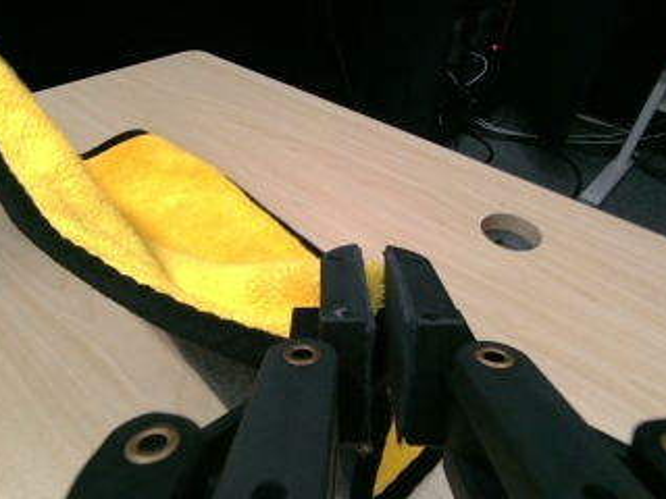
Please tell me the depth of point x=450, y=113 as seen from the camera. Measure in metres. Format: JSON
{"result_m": 1.942}
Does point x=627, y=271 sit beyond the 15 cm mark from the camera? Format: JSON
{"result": true}
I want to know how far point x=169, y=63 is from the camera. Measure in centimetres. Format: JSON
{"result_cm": 63.0}
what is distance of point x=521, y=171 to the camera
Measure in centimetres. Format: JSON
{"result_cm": 186.4}
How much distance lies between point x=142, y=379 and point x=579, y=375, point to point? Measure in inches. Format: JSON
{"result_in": 10.4}
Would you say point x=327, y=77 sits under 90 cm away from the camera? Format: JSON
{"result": false}
